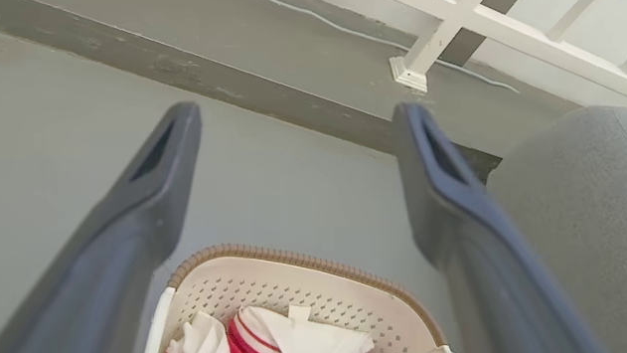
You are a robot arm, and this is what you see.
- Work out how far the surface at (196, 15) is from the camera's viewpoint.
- 76.5 centimeters or so.
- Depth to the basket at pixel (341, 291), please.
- 53.7 centimeters or so.
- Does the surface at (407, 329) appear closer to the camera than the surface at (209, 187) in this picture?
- Yes.
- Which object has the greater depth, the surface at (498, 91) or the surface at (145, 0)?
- The surface at (498, 91) is the farther one.
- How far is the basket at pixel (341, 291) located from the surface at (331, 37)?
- I get 54.1 centimeters.
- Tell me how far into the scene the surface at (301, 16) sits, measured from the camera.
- About 91.0 centimeters.
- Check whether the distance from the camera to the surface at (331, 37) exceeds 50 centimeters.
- Yes.
